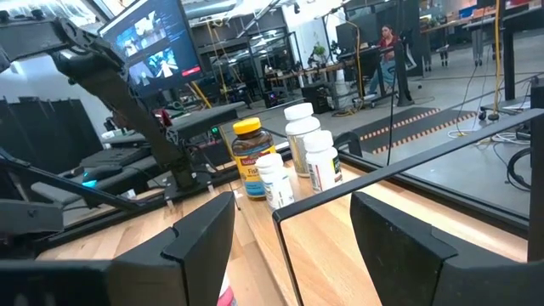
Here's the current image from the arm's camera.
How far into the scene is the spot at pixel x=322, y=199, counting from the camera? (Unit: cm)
15.4cm
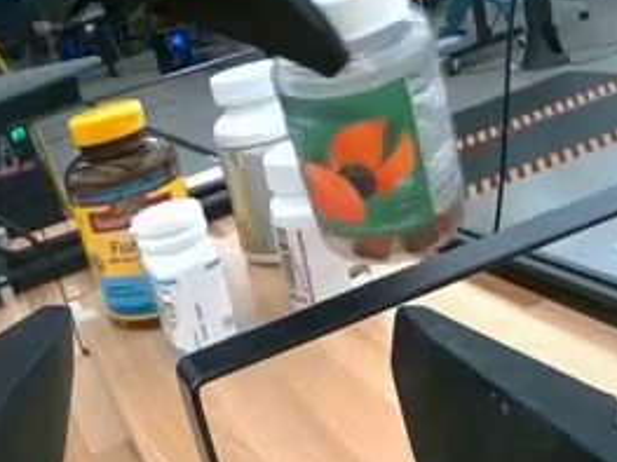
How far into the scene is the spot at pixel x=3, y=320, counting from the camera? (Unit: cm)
64.9cm
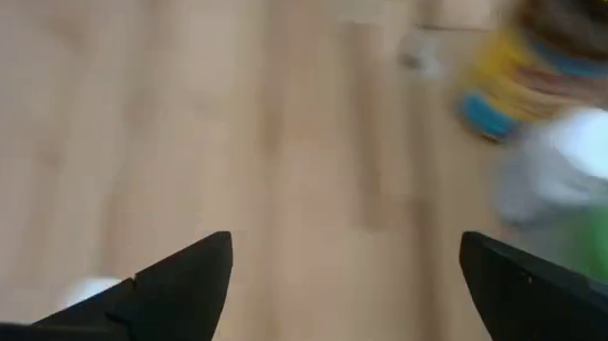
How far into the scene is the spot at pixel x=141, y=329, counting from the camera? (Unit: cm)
6.0cm
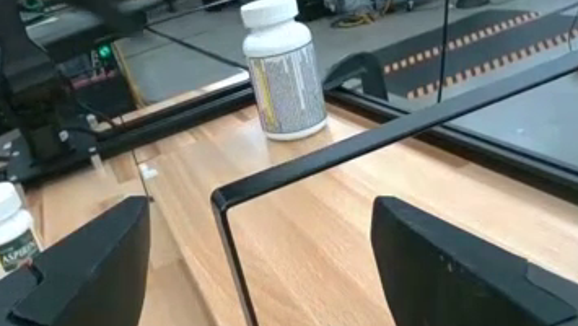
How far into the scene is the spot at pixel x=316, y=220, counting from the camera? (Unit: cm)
39.2cm
